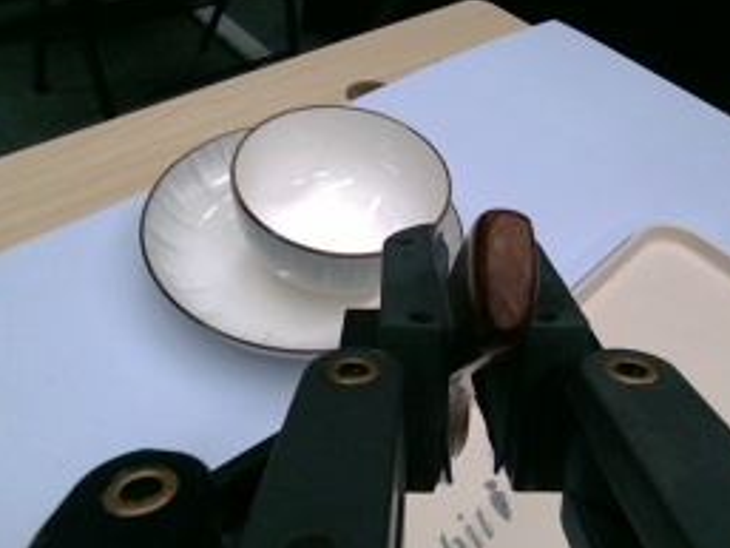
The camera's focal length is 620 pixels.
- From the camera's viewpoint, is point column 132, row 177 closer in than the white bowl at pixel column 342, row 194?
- nope
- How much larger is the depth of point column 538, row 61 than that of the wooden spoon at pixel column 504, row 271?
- about 49.5 centimeters
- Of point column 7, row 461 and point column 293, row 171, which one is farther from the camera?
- point column 293, row 171
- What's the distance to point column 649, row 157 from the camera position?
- about 50.0 centimeters
